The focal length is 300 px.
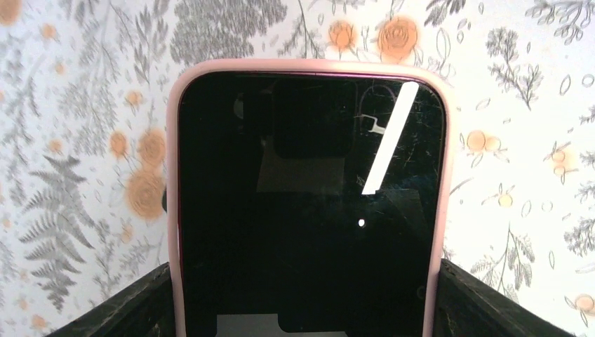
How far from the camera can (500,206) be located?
194mm

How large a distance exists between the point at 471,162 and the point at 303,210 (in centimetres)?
16.2

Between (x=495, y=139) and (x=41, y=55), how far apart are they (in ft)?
1.373

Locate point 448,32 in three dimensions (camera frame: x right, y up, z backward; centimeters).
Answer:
(10.0, 9.1, -20.2)

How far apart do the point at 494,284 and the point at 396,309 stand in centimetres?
15.3

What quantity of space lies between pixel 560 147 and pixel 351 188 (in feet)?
0.593

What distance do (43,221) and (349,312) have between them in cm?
35.4

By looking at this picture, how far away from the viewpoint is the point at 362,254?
0.084 meters

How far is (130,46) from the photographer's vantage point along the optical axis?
27.6 centimetres

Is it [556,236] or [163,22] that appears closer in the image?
[556,236]

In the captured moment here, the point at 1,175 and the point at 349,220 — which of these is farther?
the point at 1,175

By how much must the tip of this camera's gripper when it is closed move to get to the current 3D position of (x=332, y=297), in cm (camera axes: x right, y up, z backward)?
(0.8, -0.2, 0.9)

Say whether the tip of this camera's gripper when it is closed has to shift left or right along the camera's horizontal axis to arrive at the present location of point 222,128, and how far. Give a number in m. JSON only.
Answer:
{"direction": "left", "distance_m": 0.021}

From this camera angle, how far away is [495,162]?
0.640 ft

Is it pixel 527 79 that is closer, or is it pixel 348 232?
pixel 348 232

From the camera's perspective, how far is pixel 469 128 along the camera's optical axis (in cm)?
19.9

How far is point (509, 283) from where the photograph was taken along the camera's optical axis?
0.634 feet

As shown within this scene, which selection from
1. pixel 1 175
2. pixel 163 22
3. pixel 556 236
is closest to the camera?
pixel 556 236

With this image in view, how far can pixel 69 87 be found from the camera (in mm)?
297

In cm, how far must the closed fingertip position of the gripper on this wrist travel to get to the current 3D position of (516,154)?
17.3

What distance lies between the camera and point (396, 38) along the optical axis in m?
0.211

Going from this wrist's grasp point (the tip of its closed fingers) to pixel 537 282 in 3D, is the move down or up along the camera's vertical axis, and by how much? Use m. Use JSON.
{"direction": "down", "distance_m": 0.038}

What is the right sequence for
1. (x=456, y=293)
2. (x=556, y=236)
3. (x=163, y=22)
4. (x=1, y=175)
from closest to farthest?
(x=456, y=293)
(x=556, y=236)
(x=163, y=22)
(x=1, y=175)

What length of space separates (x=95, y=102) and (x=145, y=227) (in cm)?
13.0

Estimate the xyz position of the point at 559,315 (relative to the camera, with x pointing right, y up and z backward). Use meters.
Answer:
(0.161, -0.091, -0.186)

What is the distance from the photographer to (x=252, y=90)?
0.076 meters

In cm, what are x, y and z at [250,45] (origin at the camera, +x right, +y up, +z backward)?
(-3.8, 9.7, -24.2)
